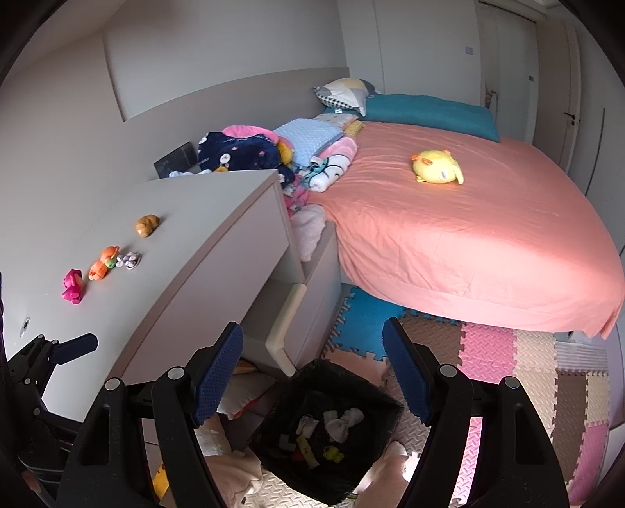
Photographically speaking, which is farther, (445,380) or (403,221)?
(403,221)

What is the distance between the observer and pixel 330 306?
919mm

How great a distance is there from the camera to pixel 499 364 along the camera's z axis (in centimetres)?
70.3

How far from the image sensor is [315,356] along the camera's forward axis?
855mm

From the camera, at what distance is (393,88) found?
6.800ft

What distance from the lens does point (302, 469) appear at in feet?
1.79

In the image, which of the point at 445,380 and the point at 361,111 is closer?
the point at 445,380

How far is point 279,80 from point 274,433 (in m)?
1.65

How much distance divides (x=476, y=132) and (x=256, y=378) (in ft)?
6.65

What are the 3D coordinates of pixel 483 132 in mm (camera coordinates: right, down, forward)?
(1257, -960, 1236)

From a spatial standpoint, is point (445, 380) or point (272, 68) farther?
point (272, 68)

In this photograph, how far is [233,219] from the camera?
339 mm

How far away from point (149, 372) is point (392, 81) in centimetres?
301.8

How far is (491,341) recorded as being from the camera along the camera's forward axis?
782 millimetres

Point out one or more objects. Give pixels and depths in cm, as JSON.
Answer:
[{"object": "bin", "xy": [340, 371], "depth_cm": 65.0}, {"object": "pink sheet", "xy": [468, 242], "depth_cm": 64.0}, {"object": "yellow plush", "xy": [437, 167], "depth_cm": 78.4}]

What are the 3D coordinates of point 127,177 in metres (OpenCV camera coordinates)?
(-0.551, -0.256, 0.523)

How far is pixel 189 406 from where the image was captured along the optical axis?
0.06 metres

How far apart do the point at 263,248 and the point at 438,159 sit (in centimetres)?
78.1
